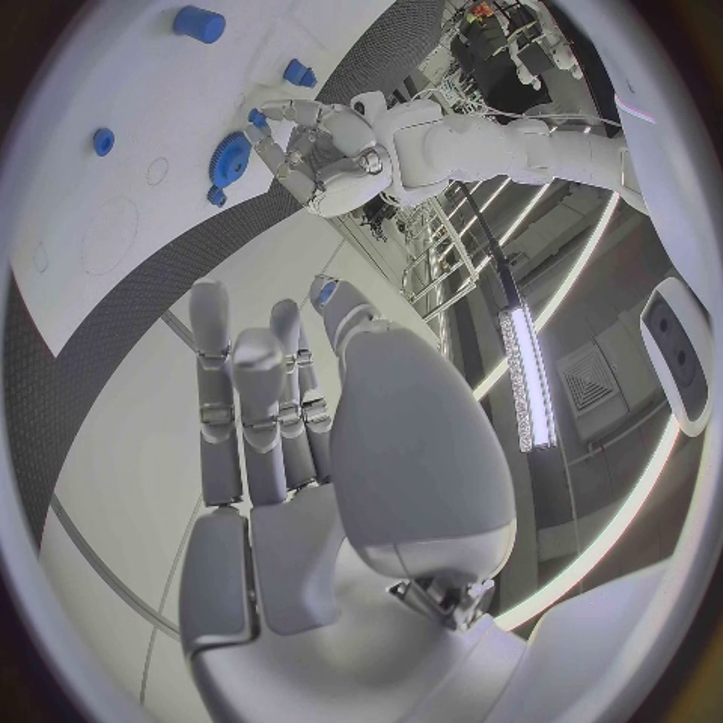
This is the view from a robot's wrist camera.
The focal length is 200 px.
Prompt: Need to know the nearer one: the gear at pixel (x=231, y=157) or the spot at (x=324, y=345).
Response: the gear at pixel (x=231, y=157)

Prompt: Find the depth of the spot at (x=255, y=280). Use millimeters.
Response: approx. 948 mm

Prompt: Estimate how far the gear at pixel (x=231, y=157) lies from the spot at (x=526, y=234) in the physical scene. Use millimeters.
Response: approx. 3134 mm

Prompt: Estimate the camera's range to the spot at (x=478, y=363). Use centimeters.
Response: approx. 250.8 cm

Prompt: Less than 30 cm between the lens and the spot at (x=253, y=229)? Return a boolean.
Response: false

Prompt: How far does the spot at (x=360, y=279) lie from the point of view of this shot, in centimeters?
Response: approx. 123.5 cm

